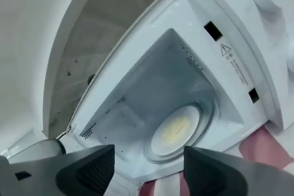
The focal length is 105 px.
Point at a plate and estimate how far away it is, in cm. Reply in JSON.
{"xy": [175, 126], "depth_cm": 28.4}
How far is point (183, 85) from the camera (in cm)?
37.9
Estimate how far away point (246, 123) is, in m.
0.13
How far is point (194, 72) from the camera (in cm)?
34.8
